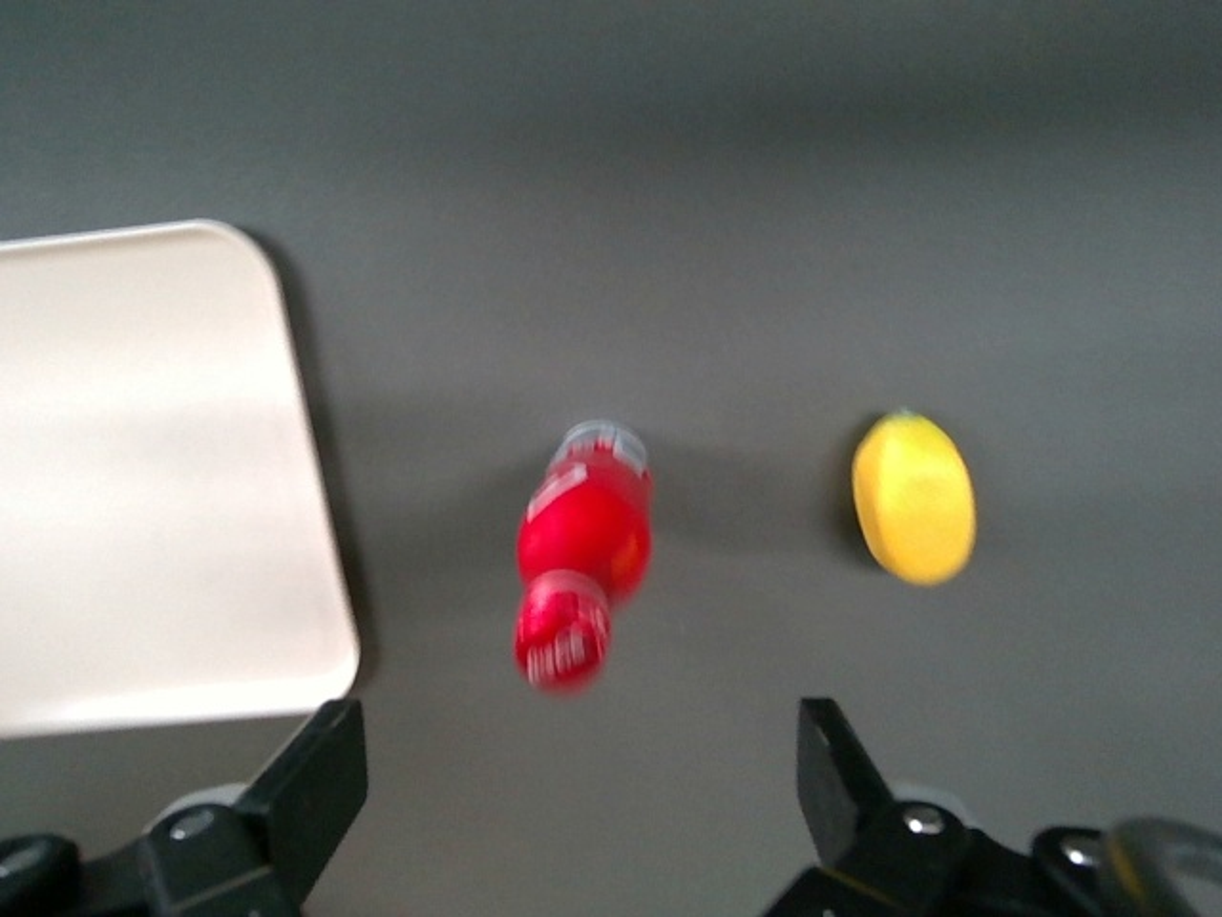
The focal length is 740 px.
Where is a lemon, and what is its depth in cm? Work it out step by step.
Location: (913, 497)
Edges: (886, 415), (941, 582)
Size in pixels = √((941 - 886)² + (582 - 415)²) = 176 px
True size ≈ 8.3 cm
Distance = focal length × true size / size in pixels = 740 × 8.3 / 176 = 34.9 cm
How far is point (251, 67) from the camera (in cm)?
33.5
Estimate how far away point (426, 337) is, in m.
0.362
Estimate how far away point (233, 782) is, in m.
0.423
